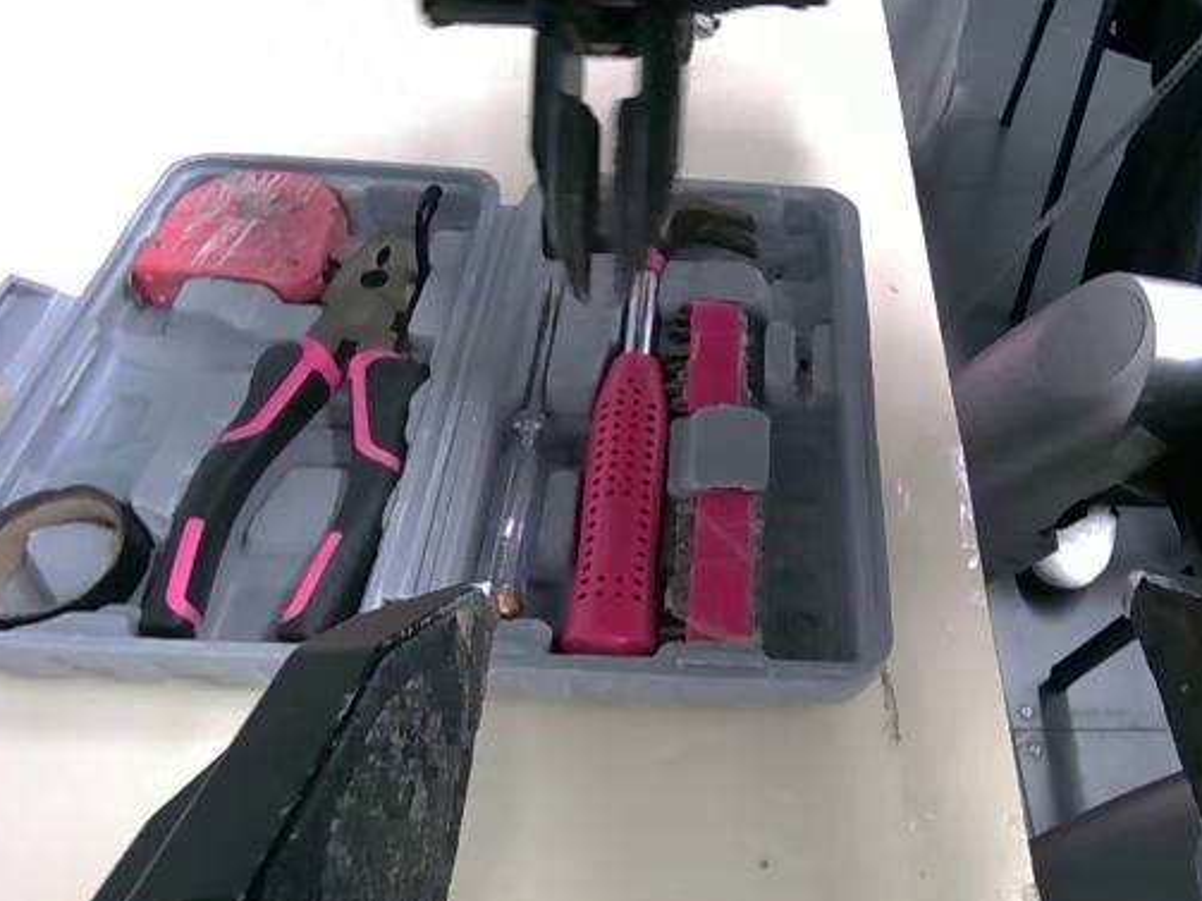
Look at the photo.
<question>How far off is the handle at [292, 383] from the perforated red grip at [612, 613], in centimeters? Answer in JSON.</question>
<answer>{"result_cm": 12.3}</answer>
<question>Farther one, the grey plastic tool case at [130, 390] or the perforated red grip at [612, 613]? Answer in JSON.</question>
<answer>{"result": "grey plastic tool case"}</answer>
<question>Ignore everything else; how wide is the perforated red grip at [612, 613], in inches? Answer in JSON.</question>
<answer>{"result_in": 0.8}</answer>
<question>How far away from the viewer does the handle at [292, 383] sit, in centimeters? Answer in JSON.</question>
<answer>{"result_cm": 27.3}</answer>
